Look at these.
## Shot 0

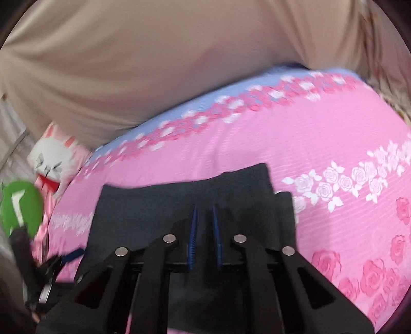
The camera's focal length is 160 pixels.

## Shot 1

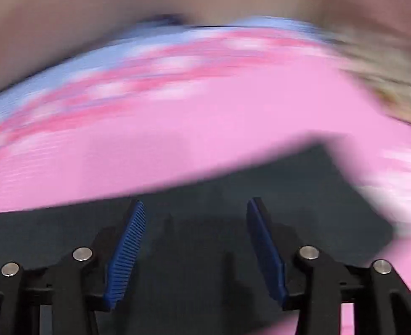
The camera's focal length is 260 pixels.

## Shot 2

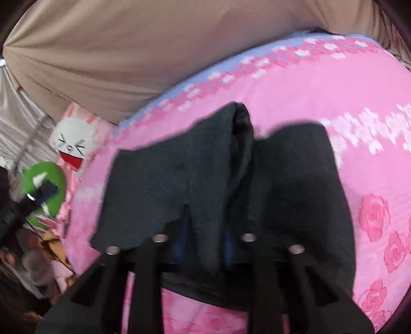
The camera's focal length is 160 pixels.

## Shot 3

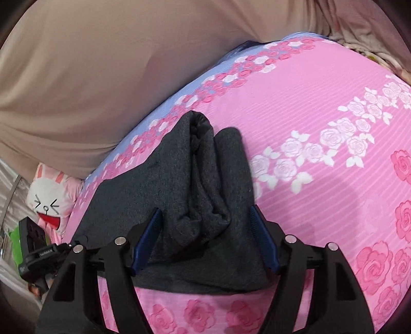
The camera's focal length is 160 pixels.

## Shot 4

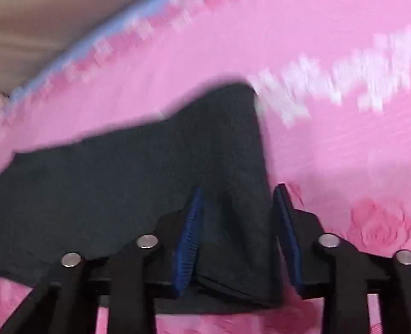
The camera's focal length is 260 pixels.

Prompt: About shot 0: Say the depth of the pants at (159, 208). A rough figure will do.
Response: From the lens, the pants at (159, 208) is about 0.20 m away.

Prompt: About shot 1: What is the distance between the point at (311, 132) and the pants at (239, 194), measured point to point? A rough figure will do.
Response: distance from the point at (311, 132) to the pants at (239, 194) is roughly 0.08 m

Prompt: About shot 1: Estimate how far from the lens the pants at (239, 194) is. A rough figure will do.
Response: The pants at (239, 194) sits 0.17 m from the camera.

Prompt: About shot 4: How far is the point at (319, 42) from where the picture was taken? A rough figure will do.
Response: The point at (319, 42) sits 0.19 m from the camera.

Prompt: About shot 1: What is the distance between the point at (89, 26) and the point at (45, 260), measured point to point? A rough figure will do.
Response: Taking depth into account, the point at (89, 26) and the point at (45, 260) are 0.36 m apart.

